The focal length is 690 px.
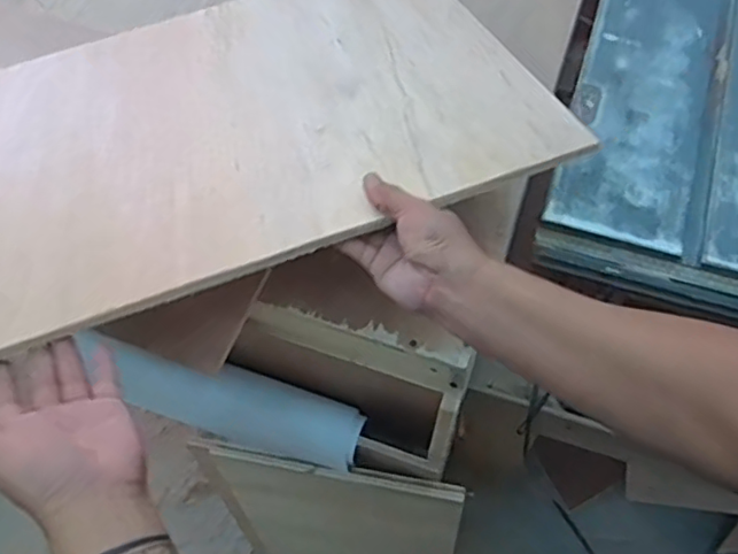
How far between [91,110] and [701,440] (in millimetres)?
678

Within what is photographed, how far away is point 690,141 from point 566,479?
2.718ft

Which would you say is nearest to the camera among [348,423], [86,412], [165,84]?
[86,412]

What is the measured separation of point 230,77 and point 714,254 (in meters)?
0.571

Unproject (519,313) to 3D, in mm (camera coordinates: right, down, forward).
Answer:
(105, 24, 484)

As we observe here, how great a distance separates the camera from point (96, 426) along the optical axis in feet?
1.671

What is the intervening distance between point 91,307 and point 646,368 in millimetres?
424

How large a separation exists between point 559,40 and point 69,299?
669 millimetres

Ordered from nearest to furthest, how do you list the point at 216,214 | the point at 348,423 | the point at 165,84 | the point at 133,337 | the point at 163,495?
1. the point at 216,214
2. the point at 133,337
3. the point at 165,84
4. the point at 348,423
5. the point at 163,495

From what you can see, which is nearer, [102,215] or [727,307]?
[102,215]

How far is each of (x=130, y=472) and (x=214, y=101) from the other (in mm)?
420

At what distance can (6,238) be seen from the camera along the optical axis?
647 mm

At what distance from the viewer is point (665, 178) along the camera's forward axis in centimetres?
78.4

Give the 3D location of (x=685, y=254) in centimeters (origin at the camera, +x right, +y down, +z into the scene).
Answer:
(34.4, -2.5, 74.4)

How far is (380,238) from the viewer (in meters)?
0.588

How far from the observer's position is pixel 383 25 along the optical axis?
2.607ft

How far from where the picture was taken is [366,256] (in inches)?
23.07

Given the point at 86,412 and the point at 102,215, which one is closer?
the point at 86,412

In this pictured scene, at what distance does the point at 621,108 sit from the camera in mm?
833

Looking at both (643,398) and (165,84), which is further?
(165,84)

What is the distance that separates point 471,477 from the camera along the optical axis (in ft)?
4.633

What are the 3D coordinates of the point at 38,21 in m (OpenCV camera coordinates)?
(-0.451, -0.350, 0.934)

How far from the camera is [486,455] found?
1413 mm
